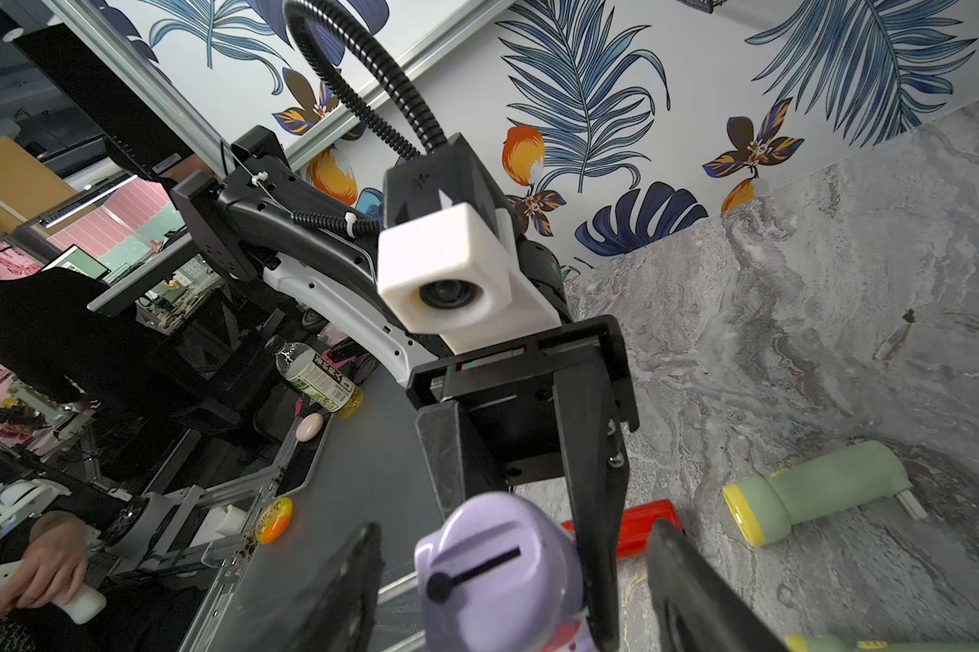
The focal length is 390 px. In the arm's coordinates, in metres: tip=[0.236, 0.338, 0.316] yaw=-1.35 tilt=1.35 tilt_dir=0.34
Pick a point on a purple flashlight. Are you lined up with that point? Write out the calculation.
Purple flashlight: pixel (499, 582)
Where the gripper would land if it went straight down: (520, 546)
Gap right in the picture ~ -0.007 m
Gap up in the picture ~ -0.007 m
Picture right, in the arm's axes = (cos(yaw), sin(yaw)) = (cos(-1.35), sin(-1.35)) = (0.219, -0.976)
Picture up, in the arm's axes = (-sin(yaw), cos(yaw)) = (0.976, 0.219)
Move = gap right * picture right + gap up * picture up = -0.007 * (0.219, -0.976) + (-0.007) * (0.976, 0.219) = (-0.008, 0.005) m
Goal = tip + move = (0.236, 0.338) + (-0.008, 0.005) = (0.228, 0.343) m
Length of the move = sqrt((-0.008)**2 + 0.005**2) = 0.009 m
Lined up (within 0.02 m)? 0.009 < 0.02, so yes
